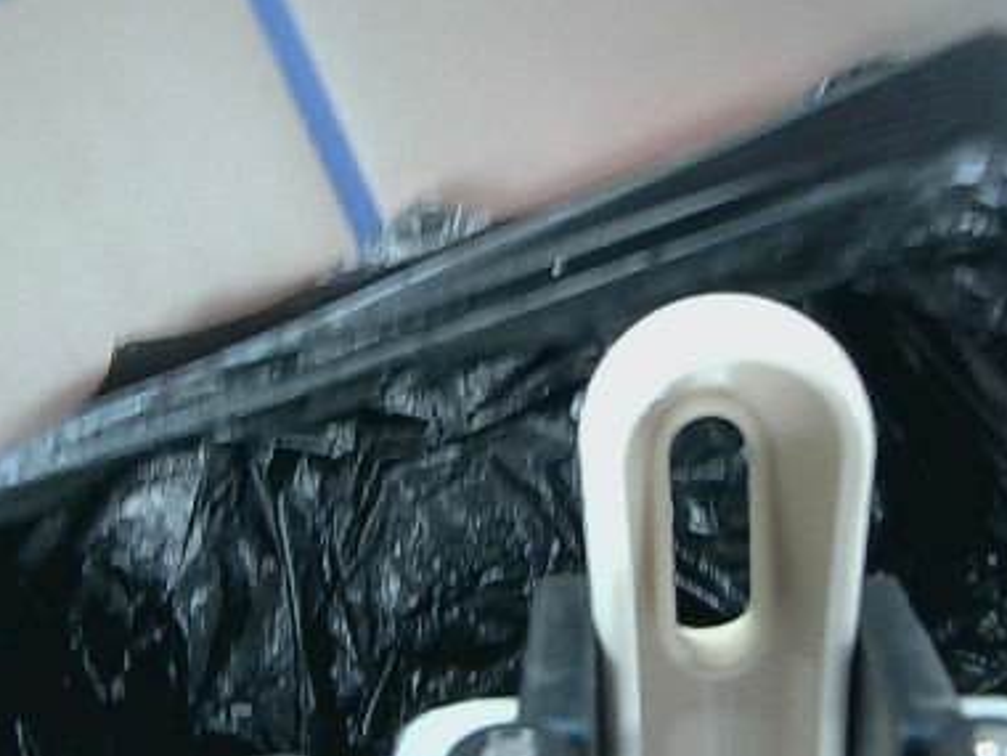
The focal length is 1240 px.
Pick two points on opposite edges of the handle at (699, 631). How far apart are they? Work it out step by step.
Real size ~ 2.9 cm
Endpoints: (597, 631), (854, 631)
Apparent size = 854 - 597 = 257 px
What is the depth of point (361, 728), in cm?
37.5
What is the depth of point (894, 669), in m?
0.128
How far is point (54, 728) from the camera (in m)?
0.354
